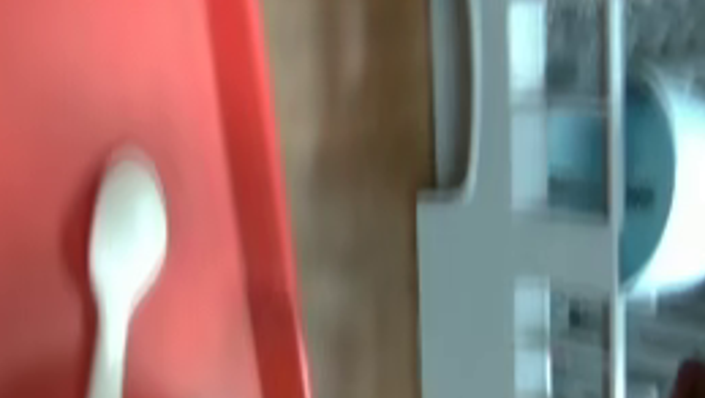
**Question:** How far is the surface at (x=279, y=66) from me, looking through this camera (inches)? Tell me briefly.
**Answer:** The range from the camera to the surface at (x=279, y=66) is 14.9 inches.

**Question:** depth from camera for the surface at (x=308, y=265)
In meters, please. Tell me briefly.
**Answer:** From the lens, the surface at (x=308, y=265) is about 0.408 meters away.

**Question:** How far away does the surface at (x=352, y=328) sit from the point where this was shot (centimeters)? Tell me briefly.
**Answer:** The estimated depth of the surface at (x=352, y=328) from the camera is 43.9 centimeters.

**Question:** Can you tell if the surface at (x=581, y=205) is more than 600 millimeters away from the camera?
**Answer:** No

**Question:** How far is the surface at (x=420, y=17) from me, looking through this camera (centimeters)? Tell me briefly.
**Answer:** Measured from the camera, the surface at (x=420, y=17) is 45.5 centimeters away.

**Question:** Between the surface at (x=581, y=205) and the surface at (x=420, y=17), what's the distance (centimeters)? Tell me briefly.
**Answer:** The surface at (x=581, y=205) and the surface at (x=420, y=17) sit about 12.1 centimeters from each other.

